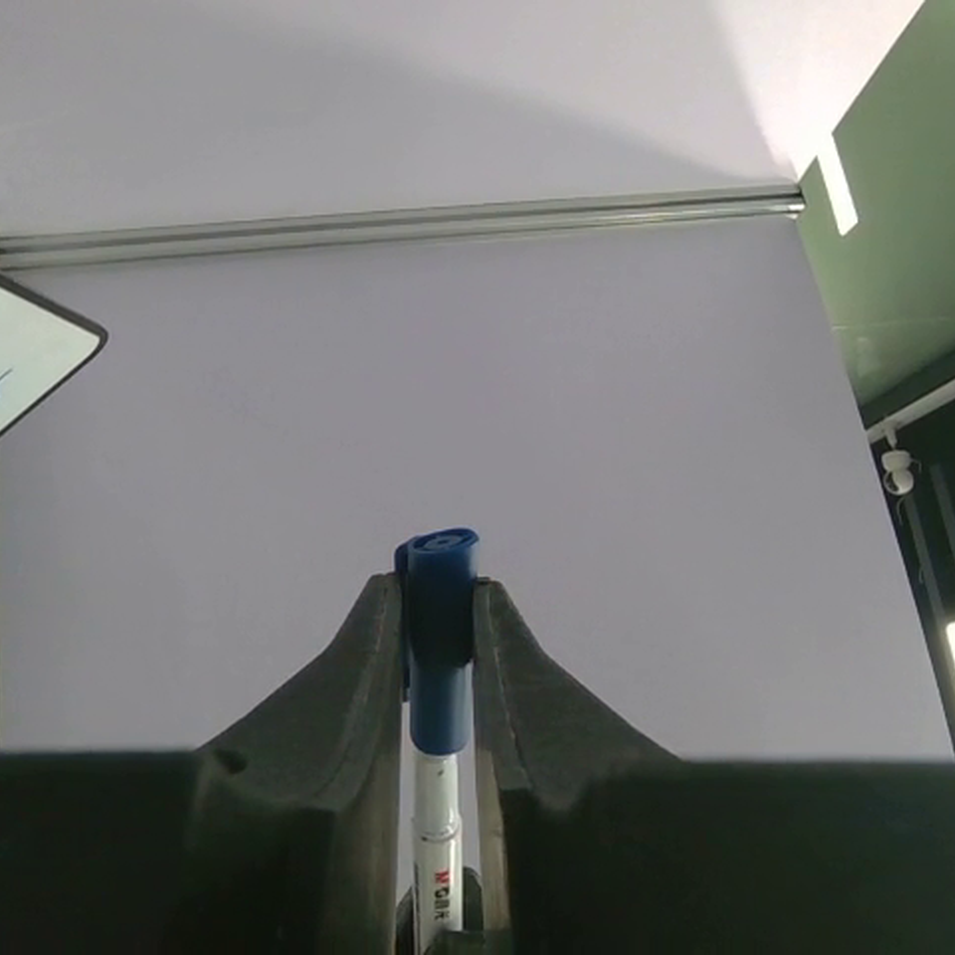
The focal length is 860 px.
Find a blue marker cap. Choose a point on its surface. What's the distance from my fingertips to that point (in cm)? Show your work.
Where the fingertips would meet: pixel (442, 594), depth ≈ 14.9 cm
Blue marker cap: pixel (436, 552), depth ≈ 13.8 cm
Ahead = object depth - fingertip depth = 13.8 - 14.9 = -1.1 cm
Right of the fingertips ≈ -0.1 cm
Down from the fingertips ≈ -0.8 cm
Total distance = √(ahead² + right² + down²) = √((-1.1)² + (-0.1)² + (-0.8)²) = 1.4 cm
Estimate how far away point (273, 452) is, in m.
0.922
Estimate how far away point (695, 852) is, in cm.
3.3
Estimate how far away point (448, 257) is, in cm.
100.4
